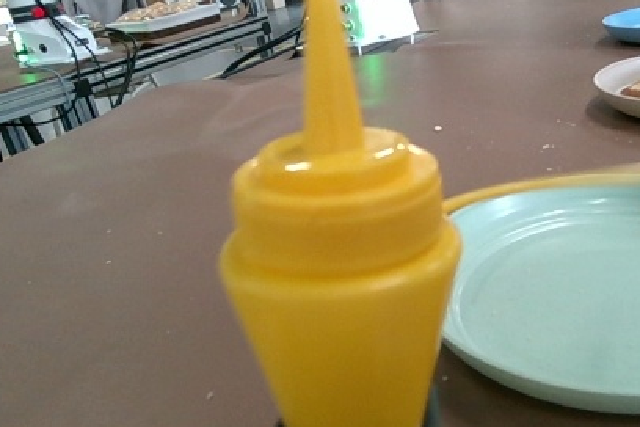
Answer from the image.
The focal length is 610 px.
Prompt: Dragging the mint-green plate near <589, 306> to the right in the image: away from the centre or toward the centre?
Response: away from the centre

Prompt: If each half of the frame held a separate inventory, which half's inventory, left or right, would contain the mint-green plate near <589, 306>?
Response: right

